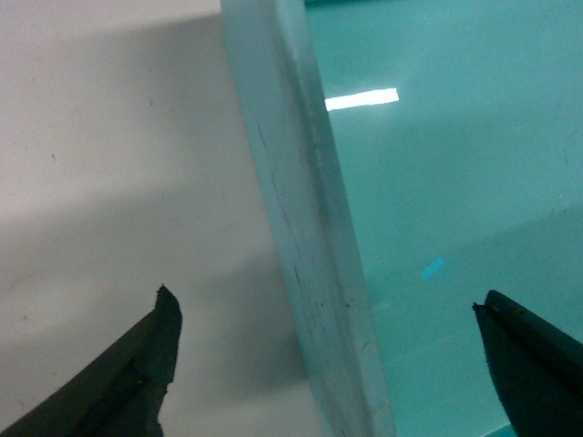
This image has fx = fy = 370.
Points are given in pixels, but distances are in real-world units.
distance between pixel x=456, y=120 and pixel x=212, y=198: 11.3 centimeters.
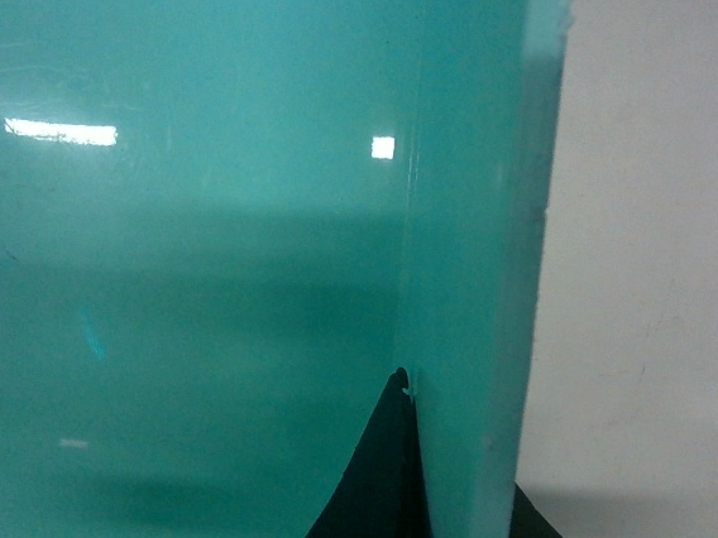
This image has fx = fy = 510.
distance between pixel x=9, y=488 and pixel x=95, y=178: 10.7 centimeters.
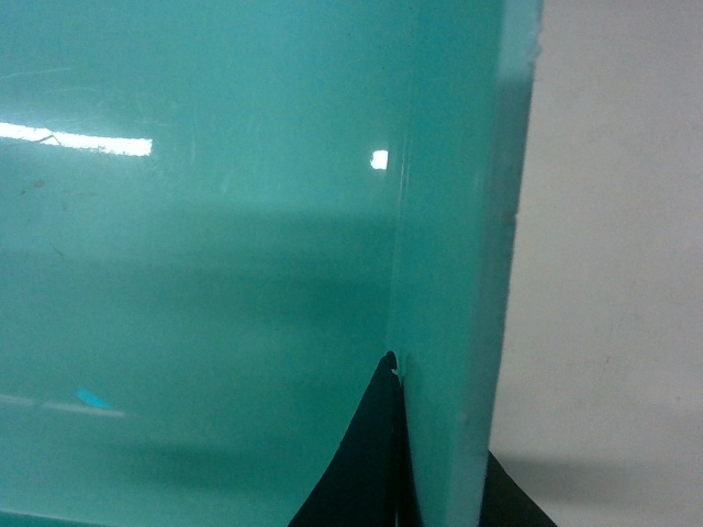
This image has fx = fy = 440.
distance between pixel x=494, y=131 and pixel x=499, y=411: 11.2 centimeters.
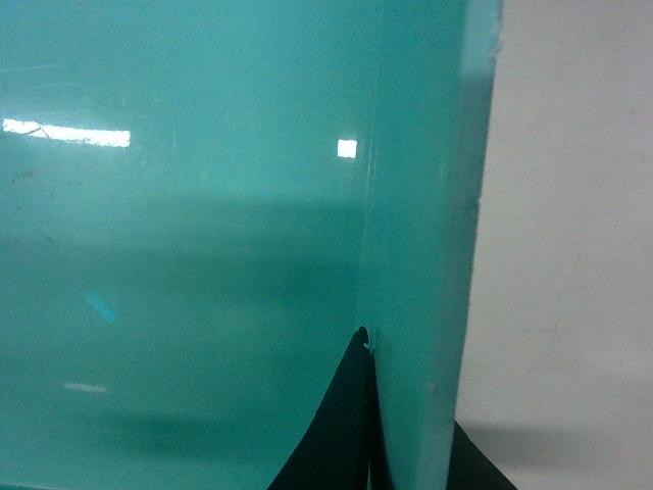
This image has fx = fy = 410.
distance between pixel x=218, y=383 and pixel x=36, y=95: 12.3 centimeters.
